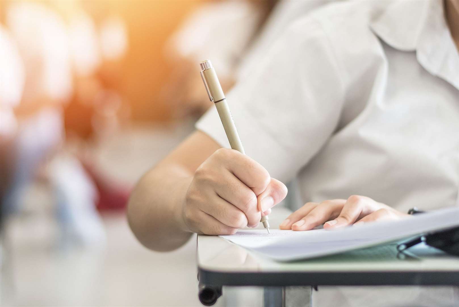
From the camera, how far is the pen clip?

around 57.5 cm

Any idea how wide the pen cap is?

around 0.9 cm

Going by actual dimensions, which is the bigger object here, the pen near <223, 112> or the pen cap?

the pen

